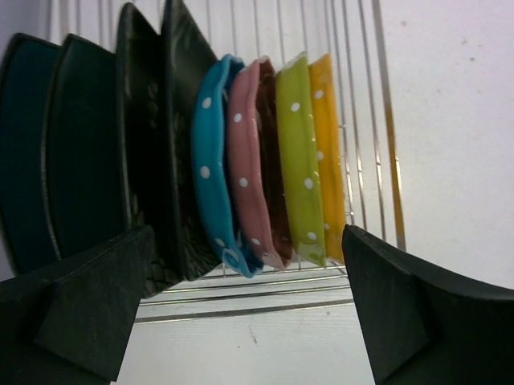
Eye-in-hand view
If the gripper stays where it is, which is farther from its fingertips, the teal plates at pixel column 24, row 151 or the green plate at pixel column 299, row 151? Answer: The teal plates.
Based on the photo, which is closer to the gripper's fingertips: the maroon plate at pixel column 250, row 160 or the black plates at pixel column 185, row 120? Answer: The maroon plate.
To narrow the gripper's gap from the blue plate at pixel column 210, row 160, is a move to the left or to the right needed? Answer: Left.
